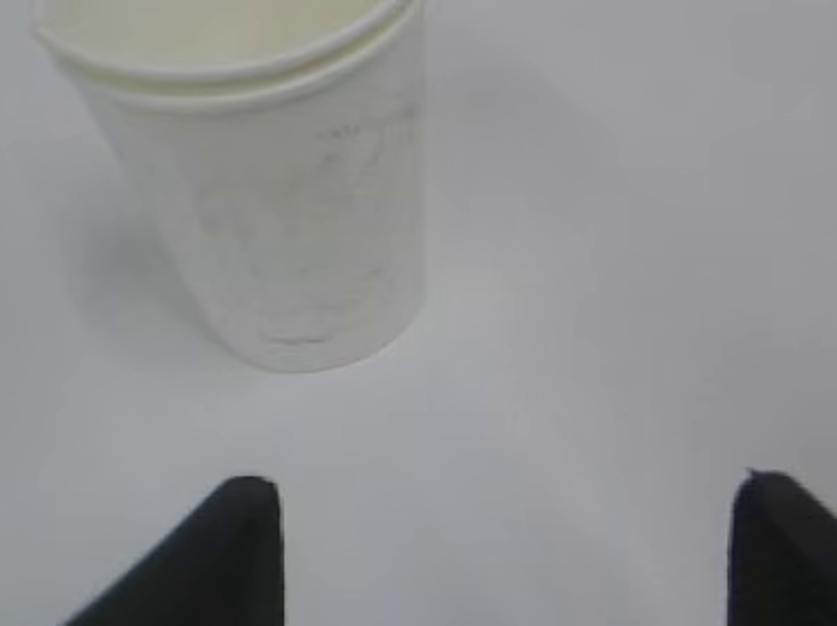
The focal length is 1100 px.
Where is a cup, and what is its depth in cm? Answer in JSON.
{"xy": [229, 23], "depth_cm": 23.8}
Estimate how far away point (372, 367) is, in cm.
25.0
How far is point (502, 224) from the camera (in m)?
0.282
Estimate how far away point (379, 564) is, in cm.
21.3
